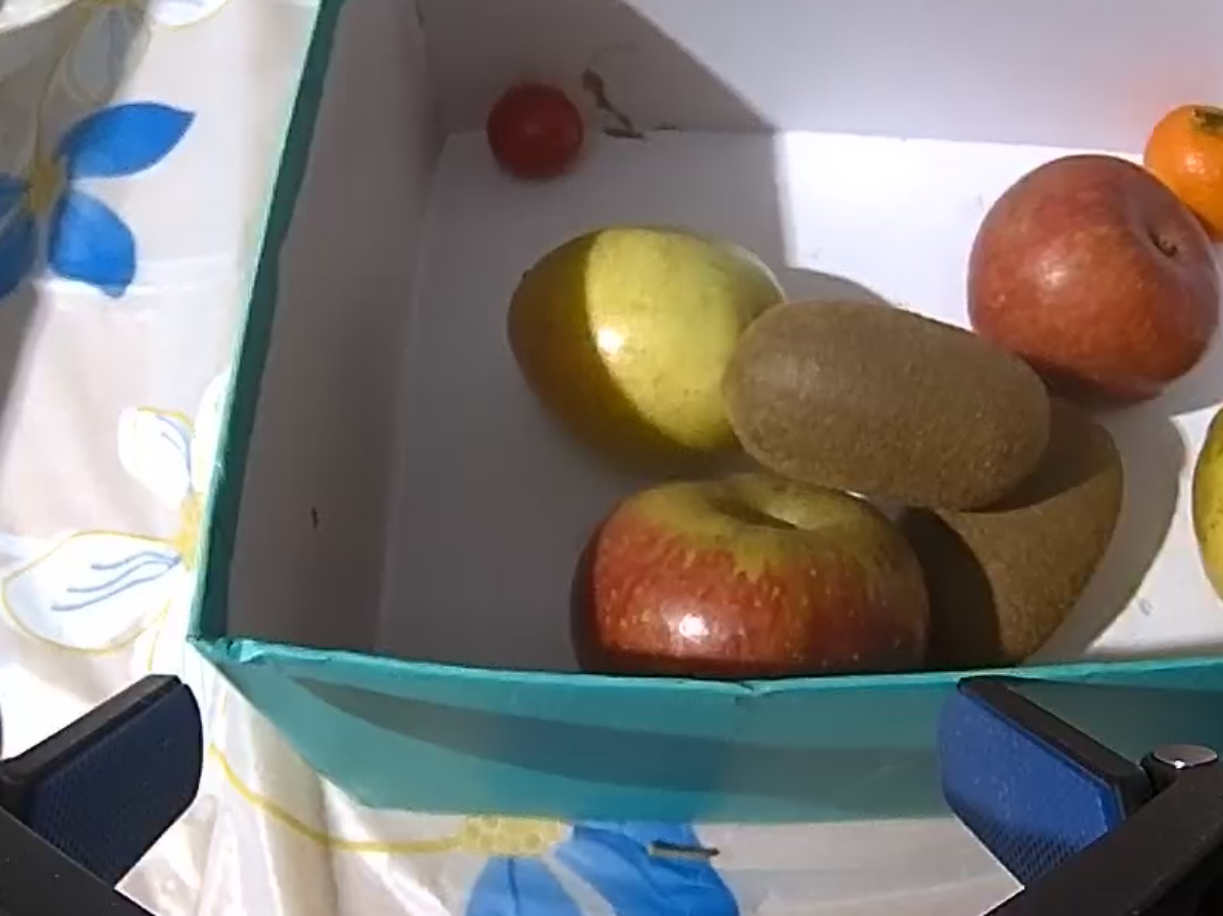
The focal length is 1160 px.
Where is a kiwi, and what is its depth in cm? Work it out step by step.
Location: (874, 401)
Edge pixels: (864, 495), (909, 312)
Size in pixels = sqrt((909 - 864)**2 + (495 - 312)**2) = 188 px
True size ~ 3.7 cm
Distance = focal length * true size / size in pixels = 1160 * 3.7 / 188 = 22.8 cm
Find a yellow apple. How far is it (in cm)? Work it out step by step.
Location: (626, 325)
Edge pixels: (599, 449), (668, 229)
Size in pixels = sqrt((668 - 599)**2 + (449 - 229)**2) = 231 px
True size ~ 5.1 cm
Distance = focal length * true size / size in pixels = 1160 * 5.1 / 231 = 25.6 cm
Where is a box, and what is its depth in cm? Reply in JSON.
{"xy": [823, 40], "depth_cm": 31.2}
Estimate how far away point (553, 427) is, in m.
0.296
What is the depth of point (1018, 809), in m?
0.113
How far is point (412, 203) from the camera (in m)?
0.312
